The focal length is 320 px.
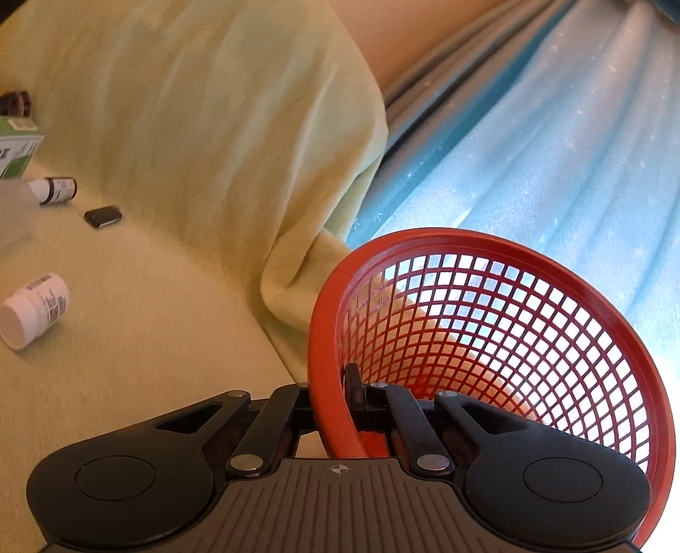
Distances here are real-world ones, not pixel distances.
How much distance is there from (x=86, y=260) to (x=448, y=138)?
2.053 feet

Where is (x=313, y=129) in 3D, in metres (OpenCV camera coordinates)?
(-0.044, -0.234, 0.389)

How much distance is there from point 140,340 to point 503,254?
10.68 inches

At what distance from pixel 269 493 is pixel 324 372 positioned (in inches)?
1.96

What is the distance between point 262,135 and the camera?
359 mm

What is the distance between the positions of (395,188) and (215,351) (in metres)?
0.42

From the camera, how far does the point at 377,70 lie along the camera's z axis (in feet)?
1.78

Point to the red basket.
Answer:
(502, 323)

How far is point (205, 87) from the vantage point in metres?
0.29

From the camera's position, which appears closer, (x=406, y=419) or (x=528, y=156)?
(x=406, y=419)

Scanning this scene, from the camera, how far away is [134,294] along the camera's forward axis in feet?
0.85

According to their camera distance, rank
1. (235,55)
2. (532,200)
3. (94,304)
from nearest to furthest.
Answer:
(94,304), (235,55), (532,200)

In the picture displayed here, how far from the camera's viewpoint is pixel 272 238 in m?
0.44

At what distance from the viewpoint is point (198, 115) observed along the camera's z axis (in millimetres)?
301

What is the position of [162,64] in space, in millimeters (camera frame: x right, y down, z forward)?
(-206, -268, 240)

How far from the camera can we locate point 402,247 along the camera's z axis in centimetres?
16.2

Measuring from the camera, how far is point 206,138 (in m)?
0.32

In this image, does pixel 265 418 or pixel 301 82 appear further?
pixel 301 82
